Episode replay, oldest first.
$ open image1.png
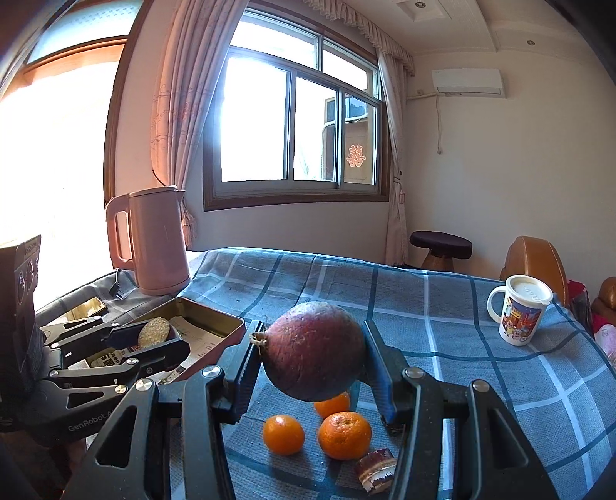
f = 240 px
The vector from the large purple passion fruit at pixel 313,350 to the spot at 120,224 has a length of 121 cm.
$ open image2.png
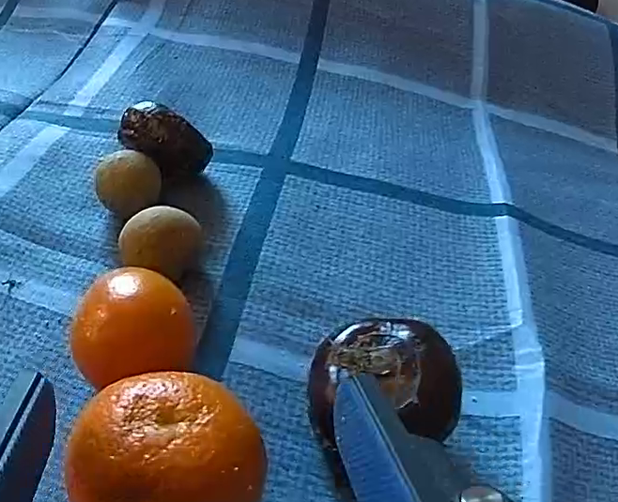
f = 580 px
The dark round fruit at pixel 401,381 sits 15 cm from the camera.
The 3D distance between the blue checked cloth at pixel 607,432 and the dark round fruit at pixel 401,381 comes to 9 cm.
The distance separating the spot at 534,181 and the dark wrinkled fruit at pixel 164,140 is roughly 18 cm.
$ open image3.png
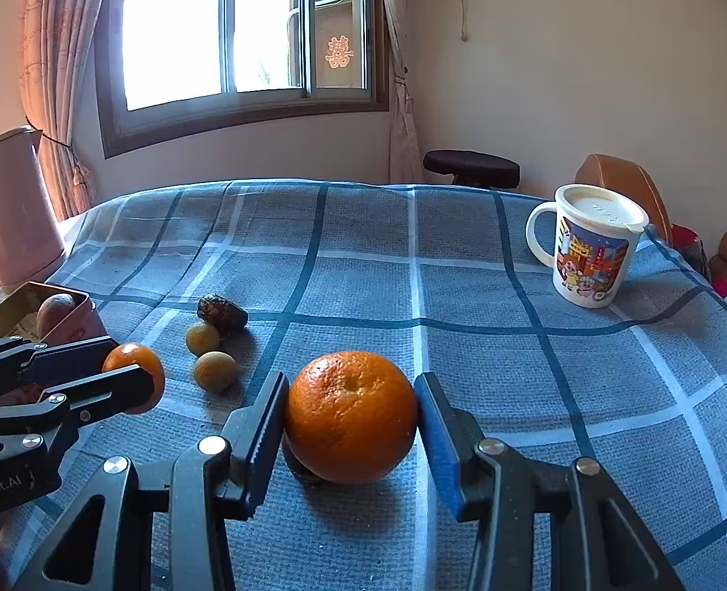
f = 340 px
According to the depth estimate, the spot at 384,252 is 35 cm from the camera.
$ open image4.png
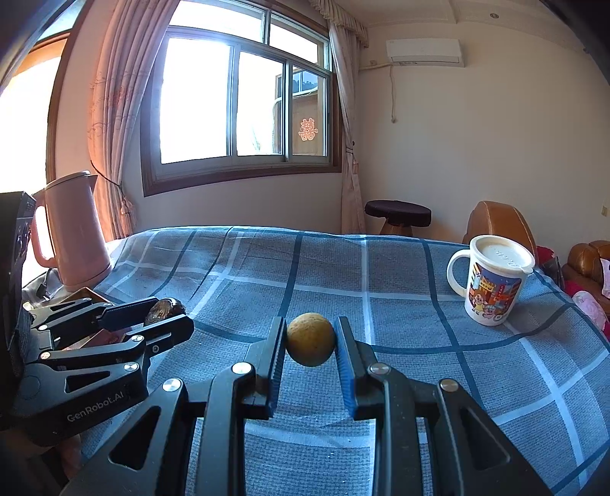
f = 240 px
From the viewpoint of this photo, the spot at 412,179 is 207 cm away.
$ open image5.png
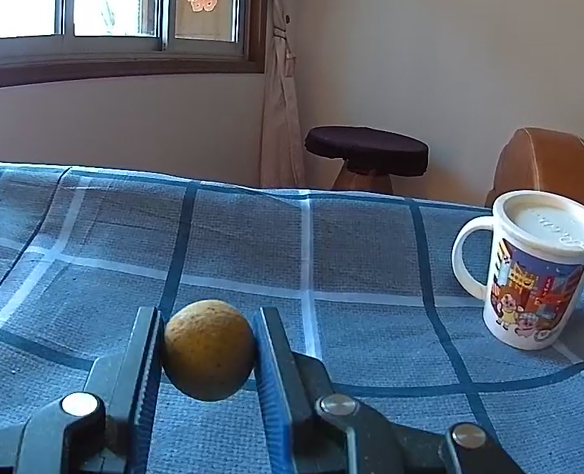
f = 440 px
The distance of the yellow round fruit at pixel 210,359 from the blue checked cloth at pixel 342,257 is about 27 cm.
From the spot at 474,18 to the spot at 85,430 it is 244 cm.
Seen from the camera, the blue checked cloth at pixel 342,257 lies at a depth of 37 cm.
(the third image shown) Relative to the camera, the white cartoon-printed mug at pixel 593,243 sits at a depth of 24 cm.
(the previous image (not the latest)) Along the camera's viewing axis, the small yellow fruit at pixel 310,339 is 10 cm out.
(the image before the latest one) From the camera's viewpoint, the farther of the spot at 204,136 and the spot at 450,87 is the spot at 450,87.
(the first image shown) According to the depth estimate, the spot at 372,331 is 10 cm from the camera.
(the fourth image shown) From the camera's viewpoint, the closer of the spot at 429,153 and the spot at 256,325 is the spot at 256,325.
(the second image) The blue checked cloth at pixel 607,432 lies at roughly 17 cm from the camera.
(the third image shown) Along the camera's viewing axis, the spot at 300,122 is 156 cm out.
